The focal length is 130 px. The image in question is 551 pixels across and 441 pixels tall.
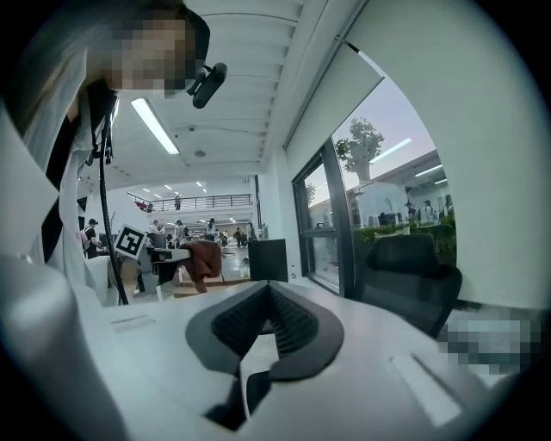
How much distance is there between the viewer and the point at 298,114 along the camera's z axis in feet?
4.75

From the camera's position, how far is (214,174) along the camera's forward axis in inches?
116.40

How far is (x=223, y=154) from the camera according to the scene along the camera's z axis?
2.67 metres

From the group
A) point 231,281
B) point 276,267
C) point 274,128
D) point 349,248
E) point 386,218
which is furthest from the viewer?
point 231,281

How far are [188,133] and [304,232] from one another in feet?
8.53

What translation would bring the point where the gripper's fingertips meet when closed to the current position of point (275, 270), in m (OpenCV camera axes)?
(0.051, 0.508, 1.210)

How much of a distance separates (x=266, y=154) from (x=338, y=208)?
206.4 cm

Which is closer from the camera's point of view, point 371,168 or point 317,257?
point 371,168

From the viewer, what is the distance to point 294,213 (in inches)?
79.84

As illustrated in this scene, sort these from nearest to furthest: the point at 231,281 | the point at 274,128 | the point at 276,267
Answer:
1. the point at 276,267
2. the point at 274,128
3. the point at 231,281

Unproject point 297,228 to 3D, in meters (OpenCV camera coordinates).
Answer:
(0.402, 0.169, 2.003)

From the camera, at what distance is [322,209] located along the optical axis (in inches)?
58.23

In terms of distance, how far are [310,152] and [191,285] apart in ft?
10.44

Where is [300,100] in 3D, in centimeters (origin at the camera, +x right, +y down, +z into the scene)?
(34.8, -140.4, 121.7)

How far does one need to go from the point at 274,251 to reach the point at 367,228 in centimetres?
90.0

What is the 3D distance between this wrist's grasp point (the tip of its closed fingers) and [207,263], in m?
0.29

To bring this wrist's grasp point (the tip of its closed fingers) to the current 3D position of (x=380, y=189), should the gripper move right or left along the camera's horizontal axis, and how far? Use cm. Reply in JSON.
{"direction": "right", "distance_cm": 75.7}

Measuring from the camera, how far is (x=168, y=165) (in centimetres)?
259.8

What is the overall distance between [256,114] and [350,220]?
2.03m

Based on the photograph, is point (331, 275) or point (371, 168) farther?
point (331, 275)

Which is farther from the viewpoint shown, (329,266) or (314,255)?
(314,255)

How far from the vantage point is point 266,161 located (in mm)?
2785

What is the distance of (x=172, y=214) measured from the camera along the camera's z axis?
3.72 metres

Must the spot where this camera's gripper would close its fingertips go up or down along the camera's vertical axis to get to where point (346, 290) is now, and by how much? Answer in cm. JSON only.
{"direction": "down", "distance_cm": 62.0}

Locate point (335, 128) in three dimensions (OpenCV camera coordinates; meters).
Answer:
(0.538, -0.754, 0.907)

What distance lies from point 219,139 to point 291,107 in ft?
5.00

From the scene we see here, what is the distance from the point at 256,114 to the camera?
172.1 cm
